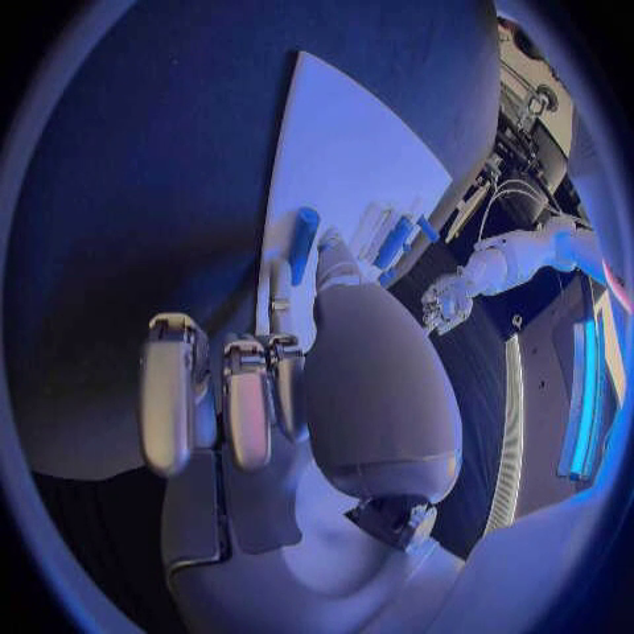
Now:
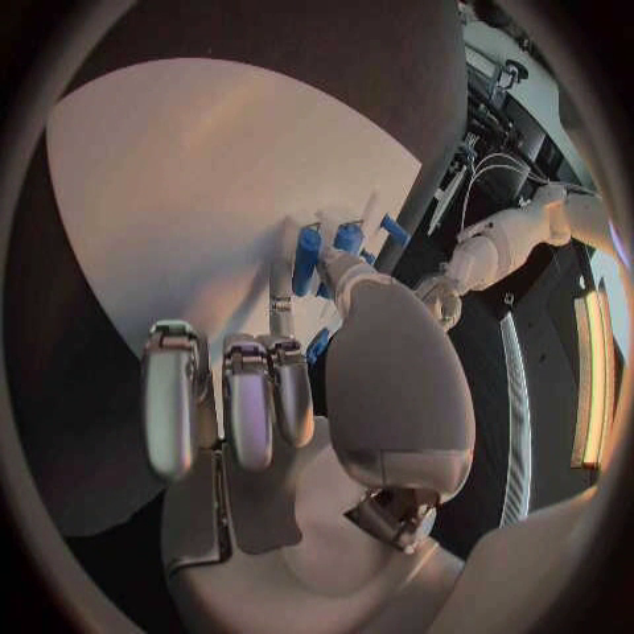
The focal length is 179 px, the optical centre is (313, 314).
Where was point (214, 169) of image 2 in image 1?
[347, 150]
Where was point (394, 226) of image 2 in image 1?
[426, 225]
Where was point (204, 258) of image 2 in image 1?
[320, 206]
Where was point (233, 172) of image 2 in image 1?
[355, 156]
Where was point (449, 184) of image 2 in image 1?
[472, 196]
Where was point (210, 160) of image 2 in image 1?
[348, 144]
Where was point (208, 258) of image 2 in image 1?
[322, 207]
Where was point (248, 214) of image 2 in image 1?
[351, 186]
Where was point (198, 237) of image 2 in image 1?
[324, 189]
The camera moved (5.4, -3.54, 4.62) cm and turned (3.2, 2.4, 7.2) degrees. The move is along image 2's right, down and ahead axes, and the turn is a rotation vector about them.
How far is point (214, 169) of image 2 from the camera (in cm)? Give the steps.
In image 1: (347, 150)
Lens distortion: too large to triangulate
Depth by eye: about 6.5 cm
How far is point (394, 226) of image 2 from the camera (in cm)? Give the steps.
In image 1: (426, 225)
Lens distortion: too large to triangulate
Depth by eye: about 20.5 cm
